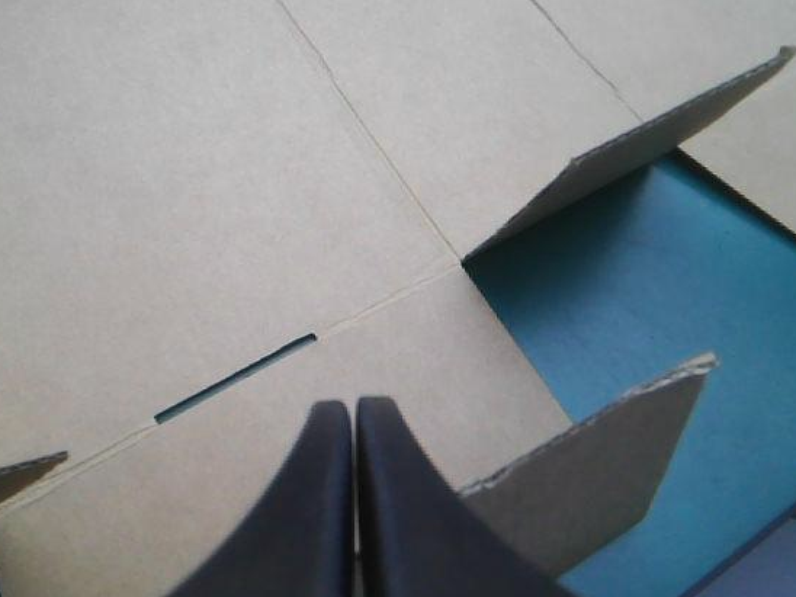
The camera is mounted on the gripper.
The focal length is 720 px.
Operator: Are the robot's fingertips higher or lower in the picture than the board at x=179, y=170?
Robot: The robot's fingertips are lower in the picture.
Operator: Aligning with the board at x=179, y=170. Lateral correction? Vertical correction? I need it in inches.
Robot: Correction is 2.5 inches to the left and 0.4 inches up.
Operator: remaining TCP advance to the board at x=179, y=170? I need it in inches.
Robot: The board at x=179, y=170 is 6.5 inches ahead.
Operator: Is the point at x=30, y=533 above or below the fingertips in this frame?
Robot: In the frame, the point at x=30, y=533 is below the fingertips.
